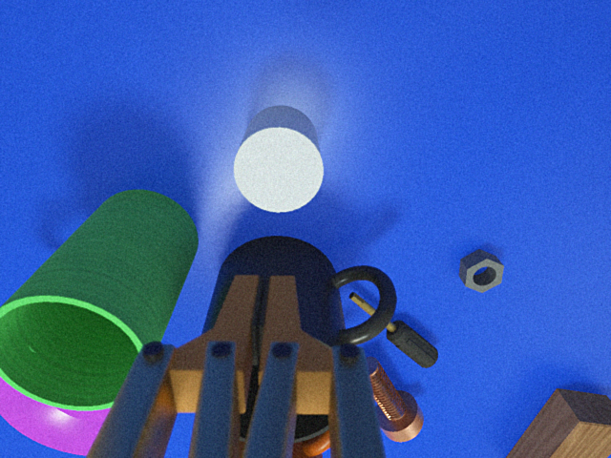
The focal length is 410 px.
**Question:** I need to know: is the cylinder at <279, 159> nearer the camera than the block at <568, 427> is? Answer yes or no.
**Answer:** yes

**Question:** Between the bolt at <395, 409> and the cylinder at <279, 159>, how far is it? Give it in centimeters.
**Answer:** roughly 23.9 centimeters

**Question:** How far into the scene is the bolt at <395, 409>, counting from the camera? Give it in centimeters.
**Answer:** roughly 33.1 centimeters

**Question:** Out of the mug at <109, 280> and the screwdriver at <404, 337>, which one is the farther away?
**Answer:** the screwdriver

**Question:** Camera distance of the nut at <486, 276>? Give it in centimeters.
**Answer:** roughly 29.6 centimeters

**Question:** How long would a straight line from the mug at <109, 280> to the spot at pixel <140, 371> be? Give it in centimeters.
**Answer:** roughly 11.2 centimeters

